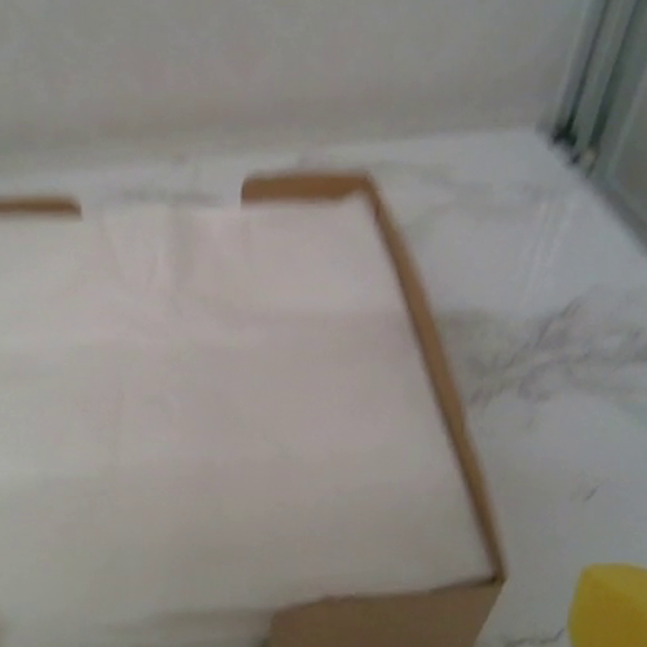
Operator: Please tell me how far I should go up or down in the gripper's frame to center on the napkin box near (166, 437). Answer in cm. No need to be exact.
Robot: 6 down
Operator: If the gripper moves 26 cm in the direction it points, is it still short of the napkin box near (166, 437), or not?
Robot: No.
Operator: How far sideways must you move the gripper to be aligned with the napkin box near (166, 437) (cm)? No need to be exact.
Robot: 3 to the left
